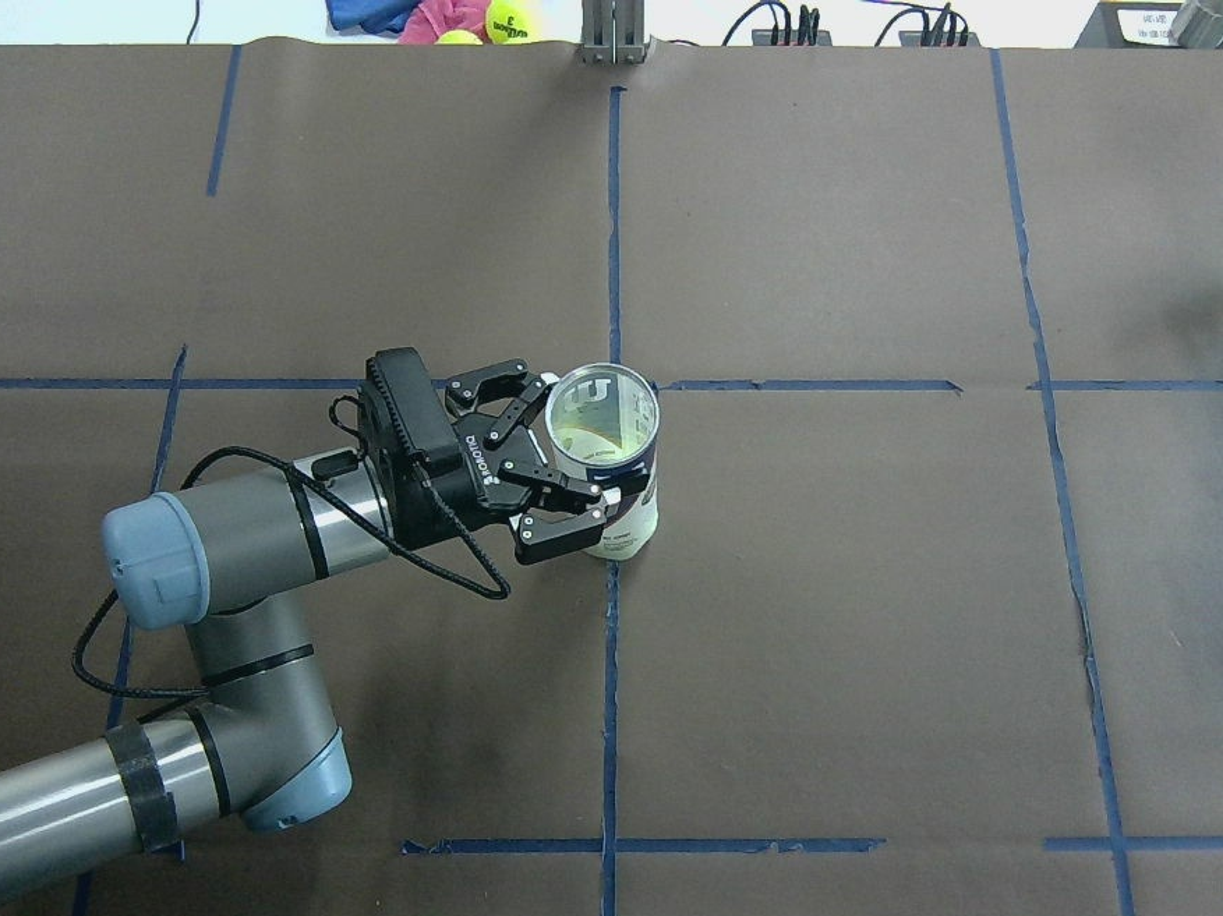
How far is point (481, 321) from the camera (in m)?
0.926
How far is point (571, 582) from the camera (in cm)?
83.0
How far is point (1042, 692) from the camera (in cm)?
79.6
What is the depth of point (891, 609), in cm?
82.2
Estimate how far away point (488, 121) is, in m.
1.006
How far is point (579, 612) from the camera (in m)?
0.822
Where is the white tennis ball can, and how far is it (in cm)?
(604, 418), 74.0 cm
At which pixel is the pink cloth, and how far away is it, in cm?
(430, 20), 115.9 cm
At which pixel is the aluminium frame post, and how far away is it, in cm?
(612, 31), 99.0 cm
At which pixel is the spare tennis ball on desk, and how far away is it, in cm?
(508, 21), 112.3 cm
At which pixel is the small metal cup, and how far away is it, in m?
(1195, 23), 1.077 m
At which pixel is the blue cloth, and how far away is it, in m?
(384, 17), 1.173 m
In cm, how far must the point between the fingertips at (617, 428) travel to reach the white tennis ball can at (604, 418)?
5.6
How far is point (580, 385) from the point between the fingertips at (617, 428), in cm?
4.1
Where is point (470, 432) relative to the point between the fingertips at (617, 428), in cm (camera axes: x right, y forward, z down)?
-9.6, -3.8, 0.6
